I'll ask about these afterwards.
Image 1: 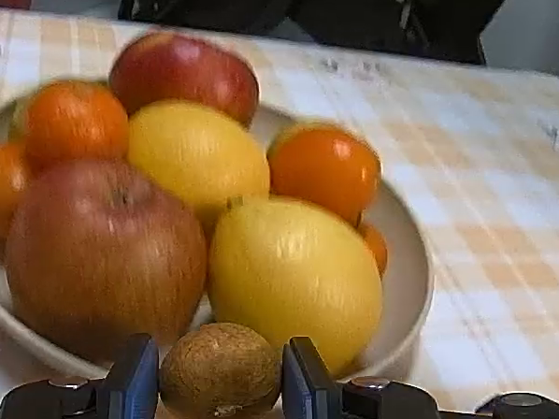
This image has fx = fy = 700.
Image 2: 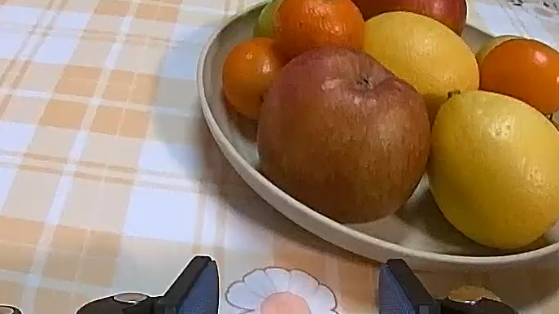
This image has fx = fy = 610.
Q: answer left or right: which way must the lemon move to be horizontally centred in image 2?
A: left
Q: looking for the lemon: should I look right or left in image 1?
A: left
